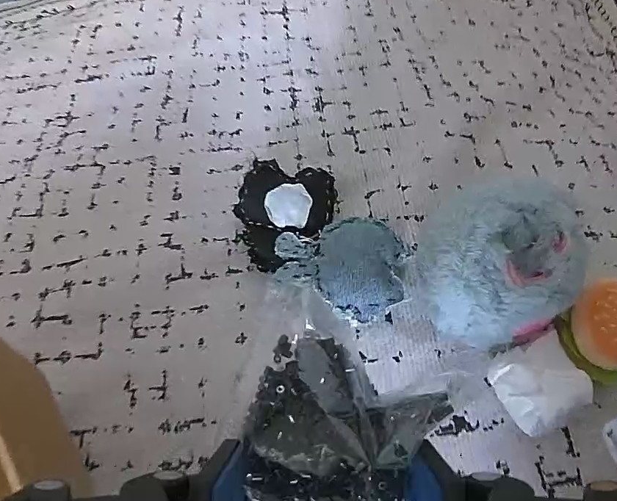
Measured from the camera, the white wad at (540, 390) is 22.8 cm away.
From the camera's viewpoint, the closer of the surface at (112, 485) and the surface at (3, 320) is the surface at (112, 485).
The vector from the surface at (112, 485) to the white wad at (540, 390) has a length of 21.0 cm.
